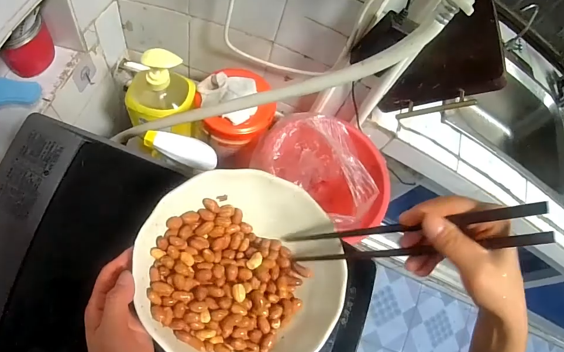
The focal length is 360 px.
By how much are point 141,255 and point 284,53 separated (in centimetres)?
43.3

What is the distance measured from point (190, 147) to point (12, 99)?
0.337 metres

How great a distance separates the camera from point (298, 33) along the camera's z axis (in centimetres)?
55.3

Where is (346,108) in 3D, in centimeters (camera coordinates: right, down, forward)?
(11.9, -12.5, 64.7)

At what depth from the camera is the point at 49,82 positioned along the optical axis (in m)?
0.505

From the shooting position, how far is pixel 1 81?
0.456 metres

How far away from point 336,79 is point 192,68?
417mm

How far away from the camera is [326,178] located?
0.658 m

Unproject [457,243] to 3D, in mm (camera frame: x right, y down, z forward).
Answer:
(128, 44, 236)

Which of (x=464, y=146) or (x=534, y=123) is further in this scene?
(x=534, y=123)

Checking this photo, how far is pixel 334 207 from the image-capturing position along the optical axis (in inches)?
27.32

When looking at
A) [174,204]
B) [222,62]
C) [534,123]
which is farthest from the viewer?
[534,123]

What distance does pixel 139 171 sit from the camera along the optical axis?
2.327 feet

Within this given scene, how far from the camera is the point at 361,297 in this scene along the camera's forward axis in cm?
43.6

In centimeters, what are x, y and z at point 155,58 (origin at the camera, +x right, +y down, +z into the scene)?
(-16.9, -16.9, 46.2)

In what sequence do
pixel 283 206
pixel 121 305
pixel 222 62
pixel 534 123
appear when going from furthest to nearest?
1. pixel 534 123
2. pixel 222 62
3. pixel 283 206
4. pixel 121 305

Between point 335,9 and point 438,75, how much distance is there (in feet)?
0.681

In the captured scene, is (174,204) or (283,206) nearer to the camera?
(174,204)

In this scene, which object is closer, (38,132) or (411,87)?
(38,132)

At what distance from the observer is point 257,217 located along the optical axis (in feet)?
1.191

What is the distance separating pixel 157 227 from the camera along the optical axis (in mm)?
308

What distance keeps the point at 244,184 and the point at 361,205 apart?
29.1 centimetres

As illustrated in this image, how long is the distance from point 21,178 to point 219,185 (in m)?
0.244
